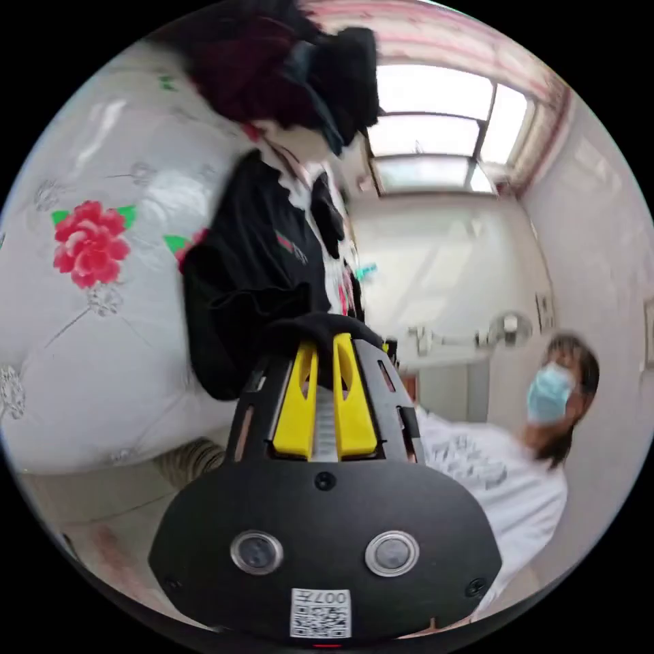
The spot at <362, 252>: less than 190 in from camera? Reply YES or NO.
YES

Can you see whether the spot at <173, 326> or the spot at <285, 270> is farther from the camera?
It's the spot at <285, 270>.

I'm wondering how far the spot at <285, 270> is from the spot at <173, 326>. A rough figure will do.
Close to 12 in.

